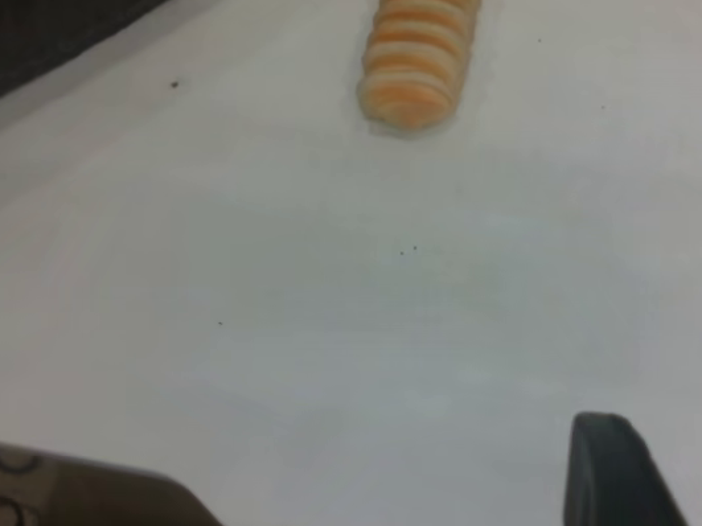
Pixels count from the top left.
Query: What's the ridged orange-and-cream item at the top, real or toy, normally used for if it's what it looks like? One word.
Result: eating
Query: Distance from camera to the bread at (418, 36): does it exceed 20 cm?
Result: yes
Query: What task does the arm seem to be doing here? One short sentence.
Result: It may be moving in to pick up the bread-like item, though the photo alone doesn't confirm it.
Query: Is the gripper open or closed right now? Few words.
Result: Looks open, nothing held
